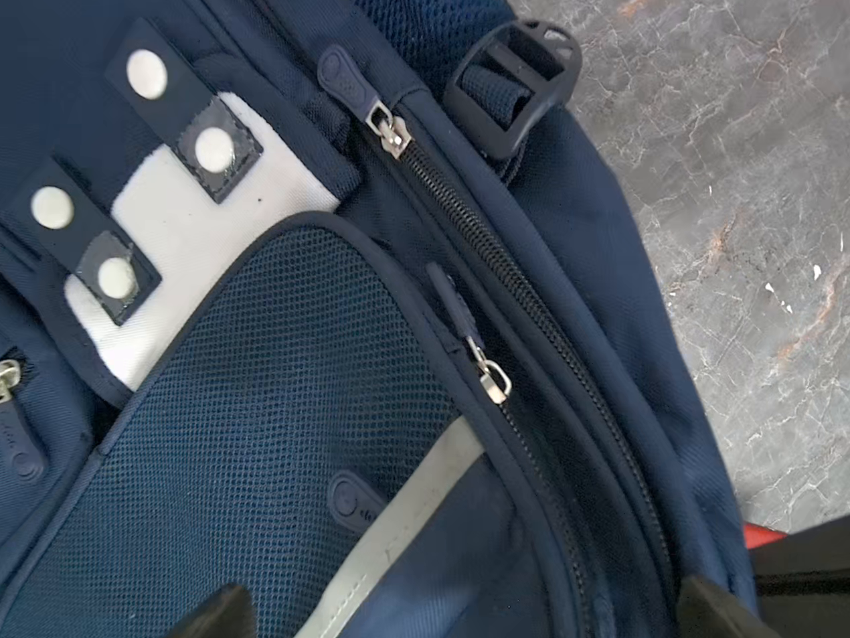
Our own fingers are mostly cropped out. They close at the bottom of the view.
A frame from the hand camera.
To reach the zipper located at (5, 377), the hand has to go left.
Depth-wise, along the approach, the zipper located at (5, 377) lies in front of the fingers by 9.1 cm.
In the pointing direction, the distance still to close between the jaws and the backpack located at (255, 327) is 7.4 cm.
